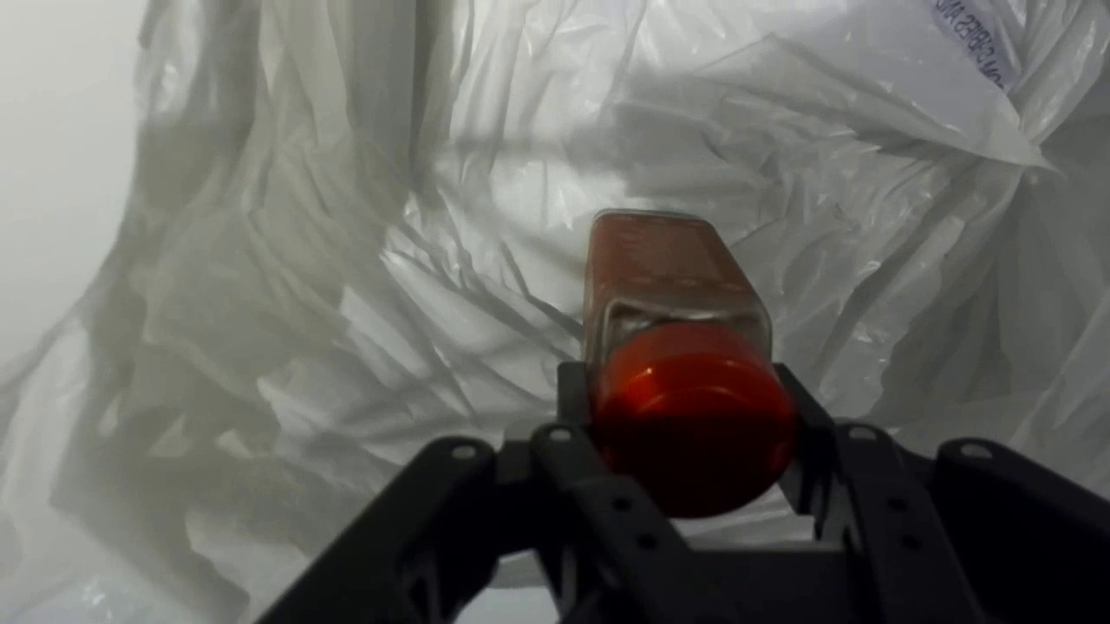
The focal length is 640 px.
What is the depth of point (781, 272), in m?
0.223
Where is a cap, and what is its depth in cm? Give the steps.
Position in the image: (695, 419)
Opposite edges: (621, 345), (765, 489)
Apparent span = √((765 − 621)² + (489 − 345)²) = 204 px
Real span ≈ 4.3 cm
Distance = focal length × real span / apparent span = 640 × 4.3 / 204 = 13.5 cm
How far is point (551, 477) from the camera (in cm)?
11.0
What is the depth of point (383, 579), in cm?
8.7
